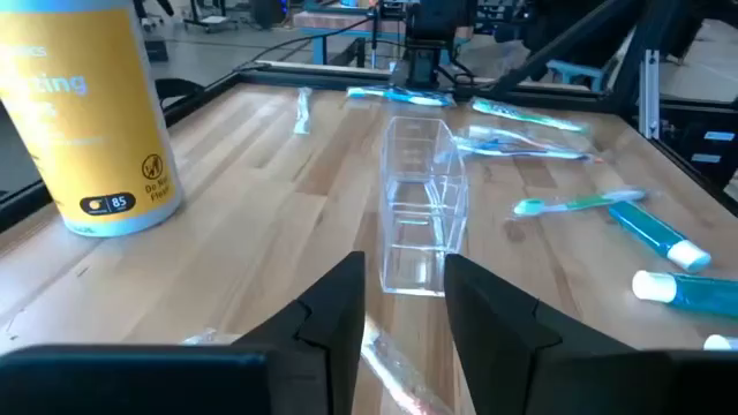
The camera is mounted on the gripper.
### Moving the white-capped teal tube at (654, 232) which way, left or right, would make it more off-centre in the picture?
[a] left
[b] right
[b] right

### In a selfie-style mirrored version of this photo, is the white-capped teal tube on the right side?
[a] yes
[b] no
[b] no

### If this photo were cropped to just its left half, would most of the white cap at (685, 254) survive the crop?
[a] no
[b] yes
[a] no

